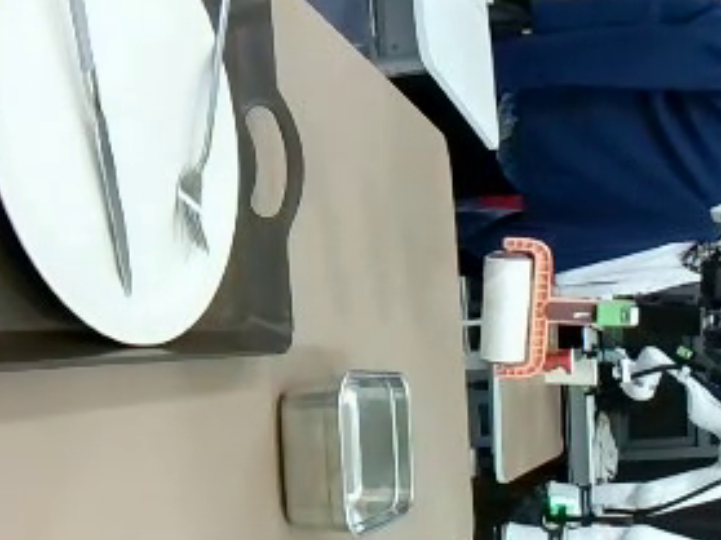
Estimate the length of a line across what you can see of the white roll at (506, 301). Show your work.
Real size ≈ 10.3 cm
Edge pixels: (506, 254), (506, 363)
Size in the image = 363 - 254 = 109 px
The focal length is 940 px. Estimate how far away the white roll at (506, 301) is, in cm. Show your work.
Distance from the camera = focal length × real size / size in the image = 940 × 10.3 / 109 = 88.8 cm
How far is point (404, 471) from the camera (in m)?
0.852
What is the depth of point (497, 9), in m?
2.070
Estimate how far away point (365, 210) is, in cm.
95.5
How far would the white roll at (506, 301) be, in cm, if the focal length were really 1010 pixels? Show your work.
Distance from the camera = focal length × real size / size in the image = 1010 × 10.3 / 109 = 95.4 cm
